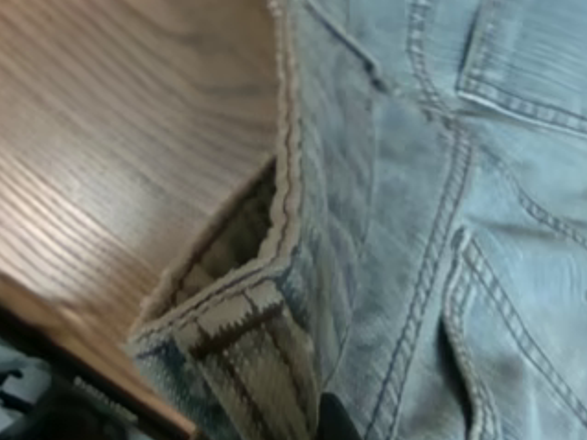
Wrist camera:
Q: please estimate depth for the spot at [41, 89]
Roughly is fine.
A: 31 centimeters.
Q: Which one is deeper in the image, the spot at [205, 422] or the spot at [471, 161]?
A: The spot at [471, 161].
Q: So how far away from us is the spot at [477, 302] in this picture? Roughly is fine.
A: 34 centimeters.
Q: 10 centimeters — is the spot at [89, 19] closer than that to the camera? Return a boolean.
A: False
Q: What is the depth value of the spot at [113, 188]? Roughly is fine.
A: 33 centimeters.
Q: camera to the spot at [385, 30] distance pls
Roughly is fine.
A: 29 centimeters.
